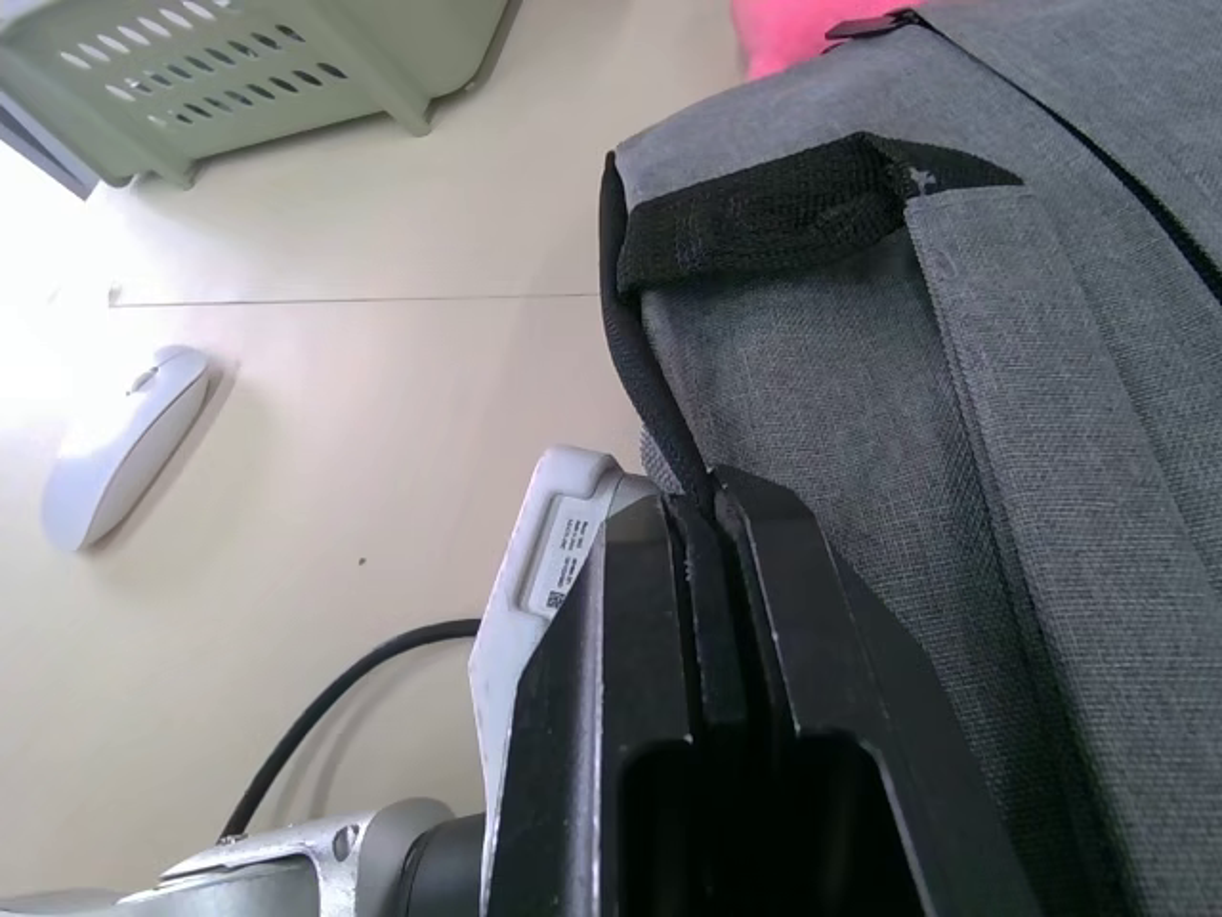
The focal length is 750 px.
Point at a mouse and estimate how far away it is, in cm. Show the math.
Pixel: (117, 447)
Edge pixels: (50, 540), (188, 348)
Apparent size = √((188 − 50)² + (540 − 348)²) = 236 px
True size ≈ 10.5 cm
Depth = focal length × true size ÷ apparent size = 750 × 10.5 ÷ 236 = 33.4 cm
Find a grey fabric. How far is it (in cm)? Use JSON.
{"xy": [999, 440], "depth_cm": 9.4}
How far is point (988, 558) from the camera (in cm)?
9.6
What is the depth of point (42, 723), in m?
0.292
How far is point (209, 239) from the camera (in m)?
0.433
